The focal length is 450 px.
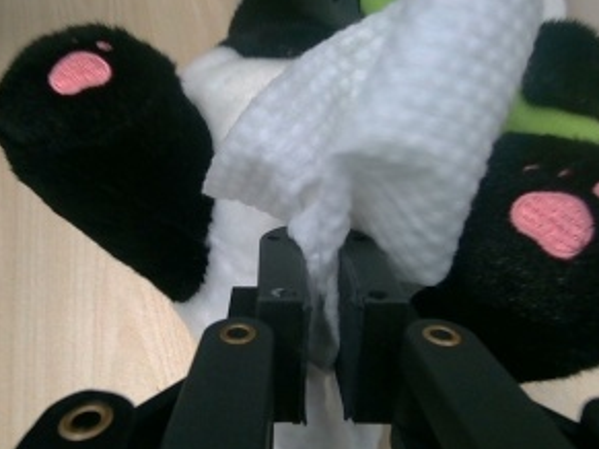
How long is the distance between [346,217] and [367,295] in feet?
0.07

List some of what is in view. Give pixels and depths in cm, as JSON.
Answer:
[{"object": "white wipe", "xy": [388, 126], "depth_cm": 7.9}, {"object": "panda", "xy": [243, 237], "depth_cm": 10.7}]

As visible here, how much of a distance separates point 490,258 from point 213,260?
0.07 m

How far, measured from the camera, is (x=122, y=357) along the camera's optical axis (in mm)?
186

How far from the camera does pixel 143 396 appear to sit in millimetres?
179

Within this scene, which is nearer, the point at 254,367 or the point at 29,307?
the point at 254,367

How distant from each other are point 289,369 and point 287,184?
0.04m

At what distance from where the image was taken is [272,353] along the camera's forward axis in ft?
0.21

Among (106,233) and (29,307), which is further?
(29,307)

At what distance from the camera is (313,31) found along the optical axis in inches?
5.44

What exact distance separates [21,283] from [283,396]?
0.579 feet

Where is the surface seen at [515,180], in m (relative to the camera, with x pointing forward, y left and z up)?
(0.099, -0.046, 0.009)

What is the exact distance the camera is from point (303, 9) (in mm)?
139

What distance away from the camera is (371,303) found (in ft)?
0.23

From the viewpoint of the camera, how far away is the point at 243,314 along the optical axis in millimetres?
82

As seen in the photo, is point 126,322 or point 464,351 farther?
point 126,322

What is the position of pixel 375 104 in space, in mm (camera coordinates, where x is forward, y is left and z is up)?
(80, -13, 21)

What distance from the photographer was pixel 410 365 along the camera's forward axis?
0.07 m
